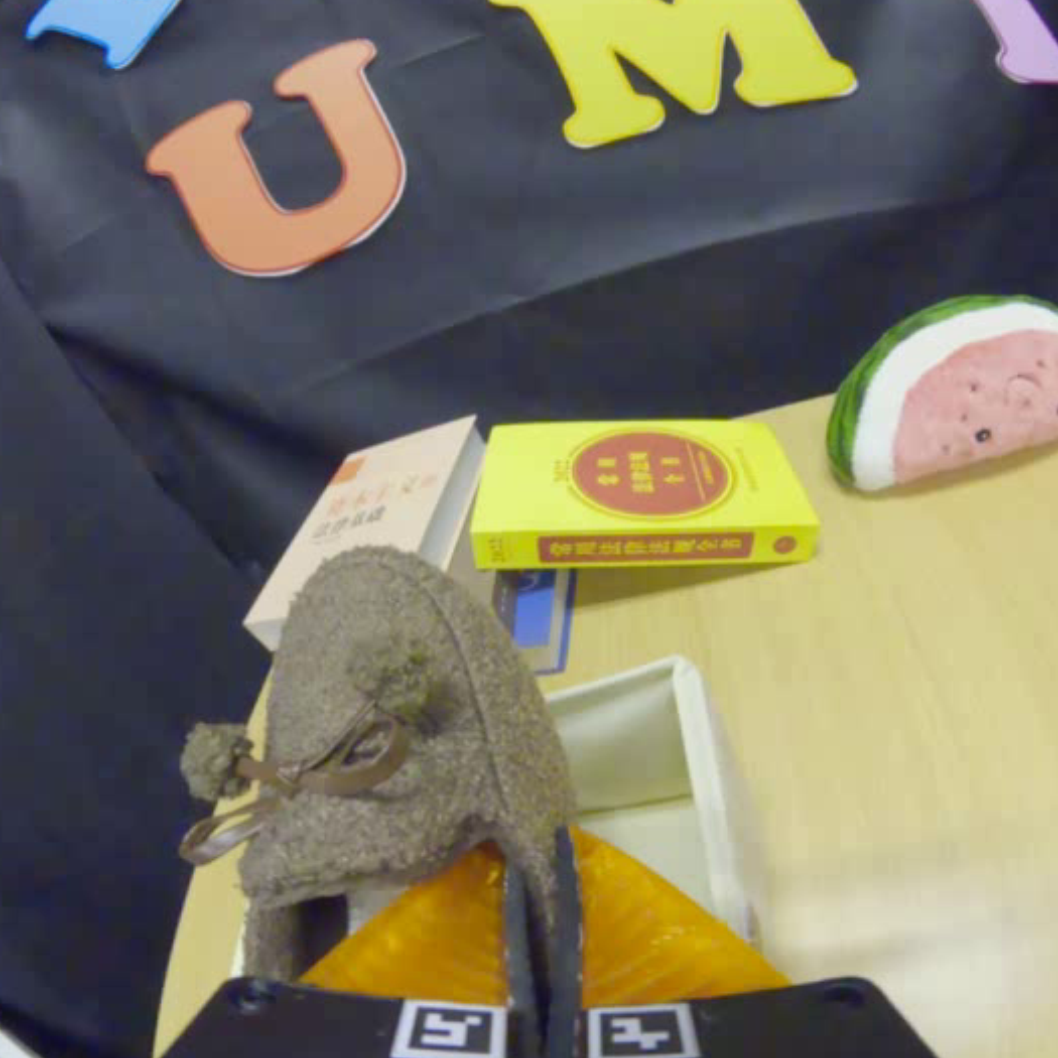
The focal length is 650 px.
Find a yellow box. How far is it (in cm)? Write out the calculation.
Position in the image: (607, 492)
Opposite edges: (475, 497), (802, 489)
Size in the image = √((802 − 475)² + (497 − 489)²) = 327 px
Physical size ≈ 26.4 cm
Distance = focal length × physical size ÷ size in the image = 650 × 26.4 ÷ 327 = 52.5 cm
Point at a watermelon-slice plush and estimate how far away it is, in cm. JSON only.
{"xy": [984, 377], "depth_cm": 43.6}
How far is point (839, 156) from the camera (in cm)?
57.4
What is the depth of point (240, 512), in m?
0.927
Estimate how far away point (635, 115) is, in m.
0.569
